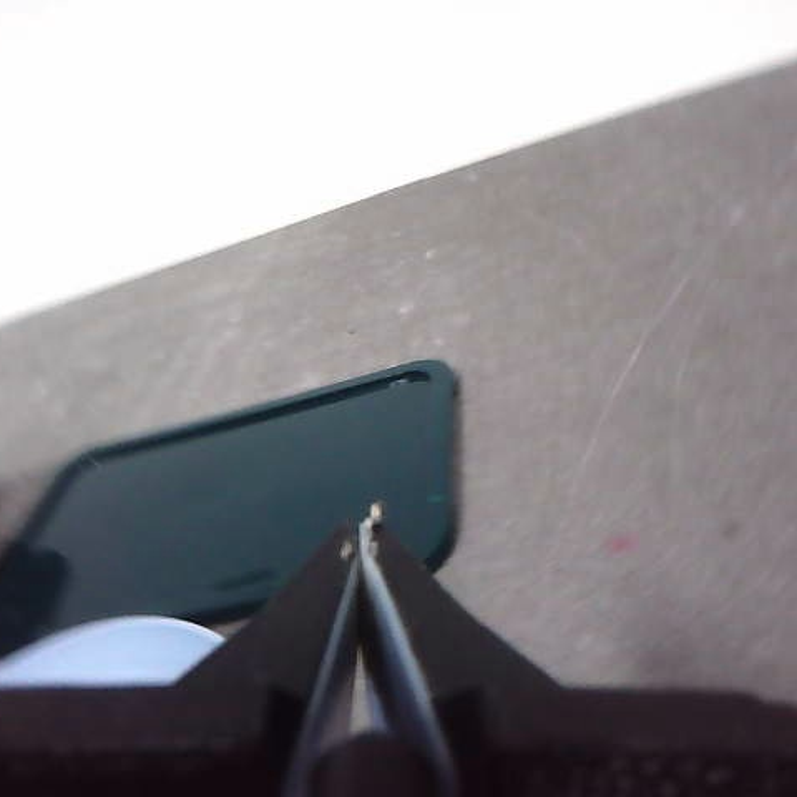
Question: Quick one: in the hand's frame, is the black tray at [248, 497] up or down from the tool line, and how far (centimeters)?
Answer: 11.4 centimeters down.

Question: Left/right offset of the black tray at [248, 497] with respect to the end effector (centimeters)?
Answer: 5.8 centimeters left.

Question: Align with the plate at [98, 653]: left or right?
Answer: Left.

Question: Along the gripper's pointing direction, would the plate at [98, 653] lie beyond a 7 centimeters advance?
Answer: Yes.

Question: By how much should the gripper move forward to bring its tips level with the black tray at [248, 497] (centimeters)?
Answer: 23.3 centimeters.

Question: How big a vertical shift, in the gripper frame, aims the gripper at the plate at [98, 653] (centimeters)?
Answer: 14.0 centimeters down.

